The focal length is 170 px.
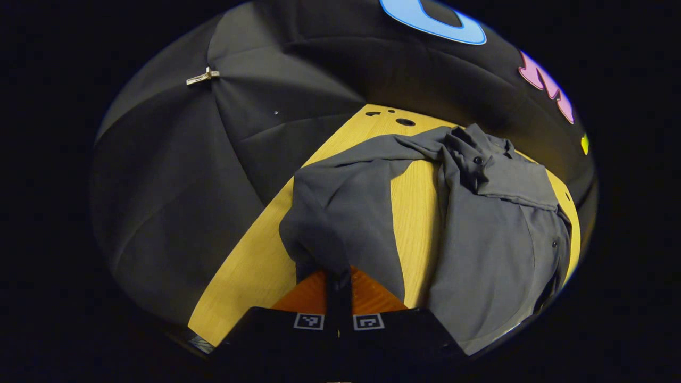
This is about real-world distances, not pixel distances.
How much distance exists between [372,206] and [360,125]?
0.287 m

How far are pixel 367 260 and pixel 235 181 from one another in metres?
0.507

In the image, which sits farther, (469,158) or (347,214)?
(469,158)

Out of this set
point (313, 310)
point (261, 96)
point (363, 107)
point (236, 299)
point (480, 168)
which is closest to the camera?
point (313, 310)

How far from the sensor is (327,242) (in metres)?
0.150

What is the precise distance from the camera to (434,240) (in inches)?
6.33

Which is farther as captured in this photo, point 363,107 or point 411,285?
point 363,107

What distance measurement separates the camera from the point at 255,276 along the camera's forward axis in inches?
5.17

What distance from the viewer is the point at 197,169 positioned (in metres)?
0.355

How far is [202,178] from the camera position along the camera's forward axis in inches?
14.95

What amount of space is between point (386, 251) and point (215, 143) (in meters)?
0.526

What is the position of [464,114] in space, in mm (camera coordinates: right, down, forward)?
(397, -294, 376)

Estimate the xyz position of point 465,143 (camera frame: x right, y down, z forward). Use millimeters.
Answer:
(204, -96, 210)

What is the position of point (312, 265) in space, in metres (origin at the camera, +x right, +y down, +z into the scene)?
(-0.025, 0.070, 0.138)

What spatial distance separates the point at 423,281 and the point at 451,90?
1.764 ft

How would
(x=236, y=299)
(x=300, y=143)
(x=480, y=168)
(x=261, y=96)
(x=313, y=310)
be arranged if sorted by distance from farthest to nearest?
(x=300, y=143) → (x=261, y=96) → (x=480, y=168) → (x=236, y=299) → (x=313, y=310)

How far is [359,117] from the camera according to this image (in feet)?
1.415

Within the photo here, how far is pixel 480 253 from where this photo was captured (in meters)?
0.134

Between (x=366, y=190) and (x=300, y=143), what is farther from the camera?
(x=300, y=143)

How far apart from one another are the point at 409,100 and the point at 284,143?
45.1 centimetres

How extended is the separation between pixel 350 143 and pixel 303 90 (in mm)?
325

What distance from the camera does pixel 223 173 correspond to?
434 mm

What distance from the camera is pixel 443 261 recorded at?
132mm
